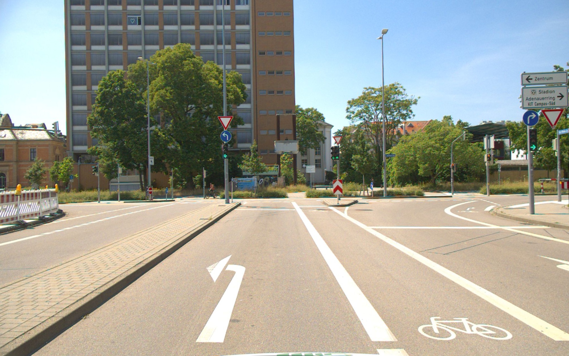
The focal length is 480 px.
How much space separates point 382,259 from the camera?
9180 mm

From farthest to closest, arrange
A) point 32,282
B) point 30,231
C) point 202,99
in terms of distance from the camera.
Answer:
point 202,99 > point 30,231 > point 32,282

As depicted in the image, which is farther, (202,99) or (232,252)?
(202,99)

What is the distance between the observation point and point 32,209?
17946 mm

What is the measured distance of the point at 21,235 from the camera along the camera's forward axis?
14.3m

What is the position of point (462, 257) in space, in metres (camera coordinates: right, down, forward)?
(3.44, 1.55, 9.50)

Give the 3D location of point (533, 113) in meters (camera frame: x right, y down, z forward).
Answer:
(9.43, -2.26, 18.46)

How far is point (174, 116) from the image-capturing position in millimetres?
62751

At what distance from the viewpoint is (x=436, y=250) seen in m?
10.3

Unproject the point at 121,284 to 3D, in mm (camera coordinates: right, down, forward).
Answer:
(-2231, 1391, 6363)

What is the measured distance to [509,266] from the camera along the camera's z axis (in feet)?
27.9

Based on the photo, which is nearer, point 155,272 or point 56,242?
point 155,272

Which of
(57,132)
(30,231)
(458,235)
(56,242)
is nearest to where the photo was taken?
(56,242)

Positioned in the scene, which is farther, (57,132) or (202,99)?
(202,99)

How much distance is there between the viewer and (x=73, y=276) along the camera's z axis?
7.00 meters

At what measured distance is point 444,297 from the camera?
20.6ft

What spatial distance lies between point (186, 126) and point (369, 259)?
183 ft

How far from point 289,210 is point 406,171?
125 ft

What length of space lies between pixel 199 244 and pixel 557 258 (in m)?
7.53

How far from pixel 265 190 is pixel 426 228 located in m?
47.3

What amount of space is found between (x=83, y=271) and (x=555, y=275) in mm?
7398

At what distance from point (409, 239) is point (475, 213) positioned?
33.3 ft

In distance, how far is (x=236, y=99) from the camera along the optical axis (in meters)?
68.0
